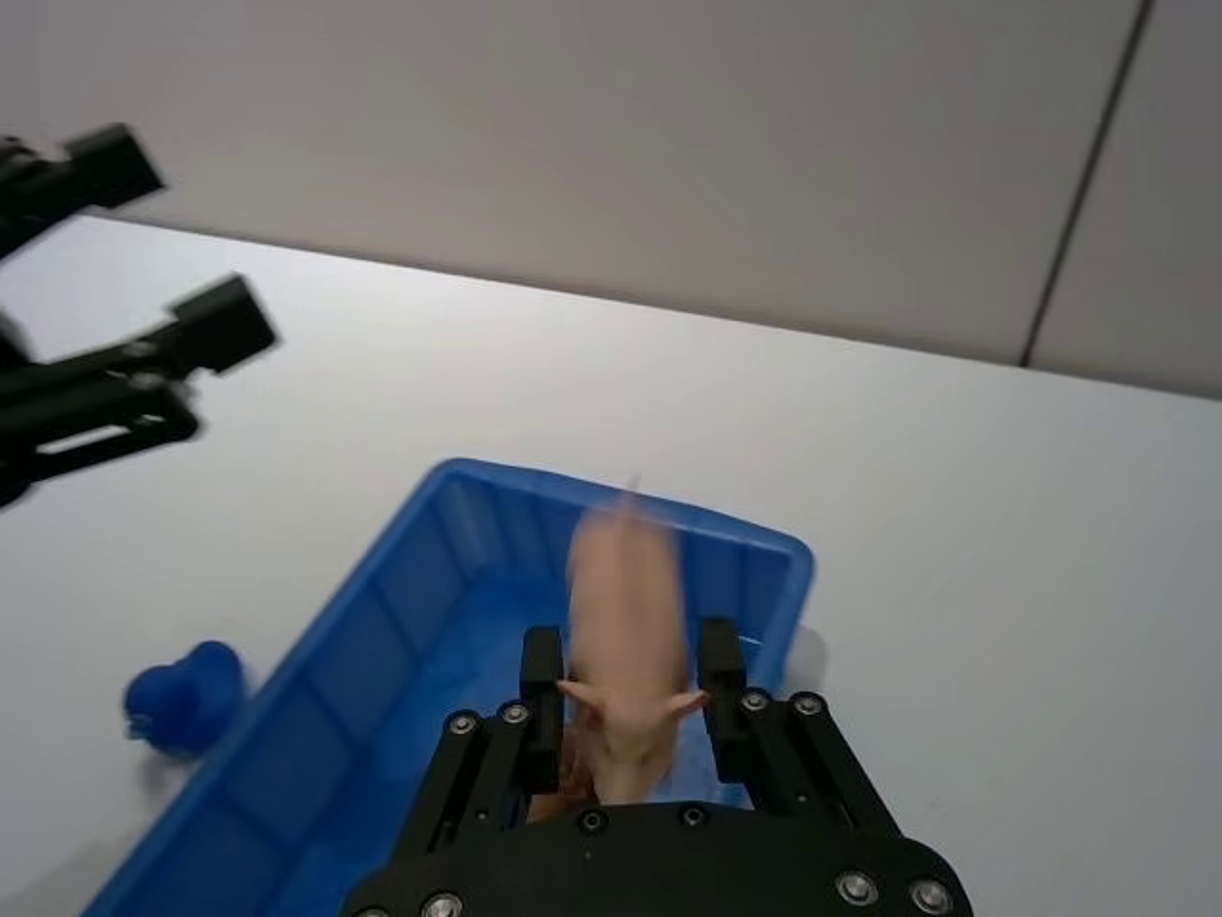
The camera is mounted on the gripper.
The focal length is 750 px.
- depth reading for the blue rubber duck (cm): 32.8
